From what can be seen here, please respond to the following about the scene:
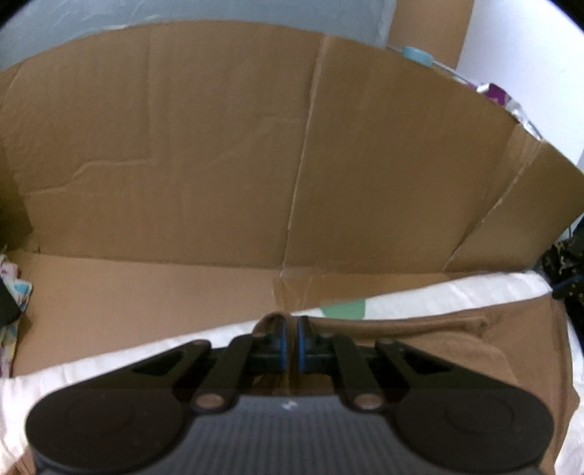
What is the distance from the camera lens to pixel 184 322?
8.33 inches

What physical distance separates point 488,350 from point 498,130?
19.9 centimetres

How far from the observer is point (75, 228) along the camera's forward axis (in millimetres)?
210

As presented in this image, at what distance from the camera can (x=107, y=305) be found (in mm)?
205

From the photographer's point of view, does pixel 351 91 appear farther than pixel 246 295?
No

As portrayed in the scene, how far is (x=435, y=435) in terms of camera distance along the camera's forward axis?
40 mm

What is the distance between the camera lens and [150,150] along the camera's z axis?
176 mm

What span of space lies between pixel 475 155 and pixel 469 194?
0.044m

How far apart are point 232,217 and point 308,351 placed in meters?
0.160

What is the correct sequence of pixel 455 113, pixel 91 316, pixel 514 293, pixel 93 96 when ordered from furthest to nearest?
pixel 514 293 > pixel 91 316 > pixel 455 113 > pixel 93 96

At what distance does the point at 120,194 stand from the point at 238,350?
0.191 m

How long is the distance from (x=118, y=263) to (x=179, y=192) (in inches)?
4.46

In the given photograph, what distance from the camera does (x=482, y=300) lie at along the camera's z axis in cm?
25.1

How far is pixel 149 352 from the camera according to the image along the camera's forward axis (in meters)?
0.163

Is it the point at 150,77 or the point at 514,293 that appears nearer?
the point at 150,77

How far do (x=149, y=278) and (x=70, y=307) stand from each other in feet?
0.301

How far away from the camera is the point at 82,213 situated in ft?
0.658

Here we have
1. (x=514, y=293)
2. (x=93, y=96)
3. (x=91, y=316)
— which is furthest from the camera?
(x=514, y=293)

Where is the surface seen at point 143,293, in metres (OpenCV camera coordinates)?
(-0.137, 0.037, 0.223)

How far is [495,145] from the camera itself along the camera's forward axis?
181 mm

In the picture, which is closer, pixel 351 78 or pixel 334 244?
pixel 351 78

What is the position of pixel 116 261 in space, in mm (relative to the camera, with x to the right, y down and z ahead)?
(-183, 8, 241)

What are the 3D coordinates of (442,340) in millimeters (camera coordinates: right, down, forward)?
(119, 68, 174)
